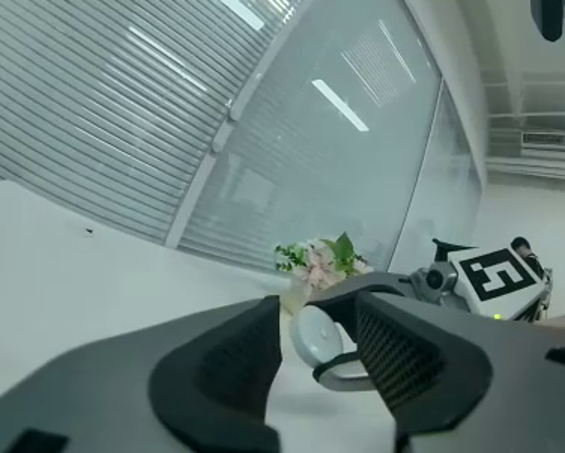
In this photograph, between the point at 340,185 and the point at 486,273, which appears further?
the point at 340,185

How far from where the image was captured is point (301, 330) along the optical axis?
0.174 meters

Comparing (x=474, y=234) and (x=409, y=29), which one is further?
(x=474, y=234)

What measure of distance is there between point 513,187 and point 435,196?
225.4 cm

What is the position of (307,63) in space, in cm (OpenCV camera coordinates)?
(7.0, -52.8, 61.7)

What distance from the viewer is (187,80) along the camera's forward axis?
47.0 cm

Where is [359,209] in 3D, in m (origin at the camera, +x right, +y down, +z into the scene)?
(0.329, -0.064, 0.930)

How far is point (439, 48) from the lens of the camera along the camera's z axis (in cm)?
99.7

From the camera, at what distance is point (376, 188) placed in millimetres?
962

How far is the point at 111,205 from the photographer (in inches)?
18.35

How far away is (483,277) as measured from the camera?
14.9cm

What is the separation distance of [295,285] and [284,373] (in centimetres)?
21.9

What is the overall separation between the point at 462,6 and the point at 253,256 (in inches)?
109.90

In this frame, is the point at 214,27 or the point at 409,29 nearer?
the point at 214,27

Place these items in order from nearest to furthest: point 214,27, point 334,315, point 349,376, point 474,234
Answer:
point 349,376 → point 334,315 → point 214,27 → point 474,234

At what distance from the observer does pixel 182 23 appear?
407 mm

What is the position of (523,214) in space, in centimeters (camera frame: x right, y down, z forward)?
(309.3, 1.6, 201.3)

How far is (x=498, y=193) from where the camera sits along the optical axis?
7.602ft

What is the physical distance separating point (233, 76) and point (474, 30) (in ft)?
8.792

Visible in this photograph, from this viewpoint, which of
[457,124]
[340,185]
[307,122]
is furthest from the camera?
[457,124]

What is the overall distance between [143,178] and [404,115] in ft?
3.815

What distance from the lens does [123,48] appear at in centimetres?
36.7

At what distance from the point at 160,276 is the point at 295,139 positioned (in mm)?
528
